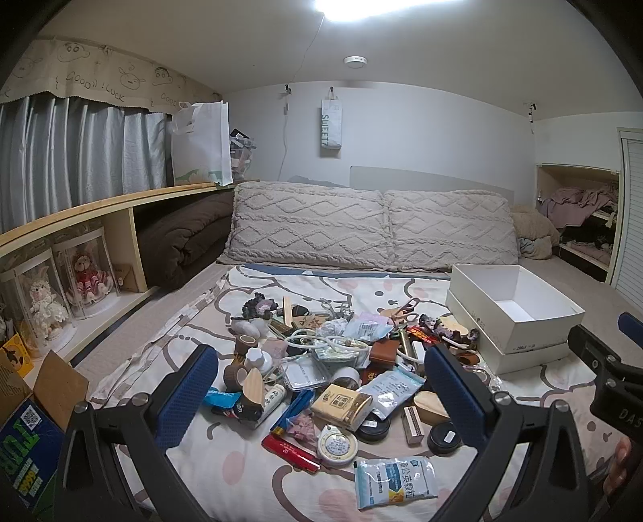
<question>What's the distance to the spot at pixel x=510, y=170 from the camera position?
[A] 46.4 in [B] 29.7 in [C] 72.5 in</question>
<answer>[A] 46.4 in</answer>
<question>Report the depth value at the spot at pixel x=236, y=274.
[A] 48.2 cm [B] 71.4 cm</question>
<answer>[B] 71.4 cm</answer>
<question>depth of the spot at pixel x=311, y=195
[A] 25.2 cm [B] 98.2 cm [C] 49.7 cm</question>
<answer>[B] 98.2 cm</answer>
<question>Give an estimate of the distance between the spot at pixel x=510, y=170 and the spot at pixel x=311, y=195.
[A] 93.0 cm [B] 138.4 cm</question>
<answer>[B] 138.4 cm</answer>
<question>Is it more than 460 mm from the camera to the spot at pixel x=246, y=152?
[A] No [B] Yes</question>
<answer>[B] Yes</answer>
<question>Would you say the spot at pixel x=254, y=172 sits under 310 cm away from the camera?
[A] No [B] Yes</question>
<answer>[B] Yes</answer>
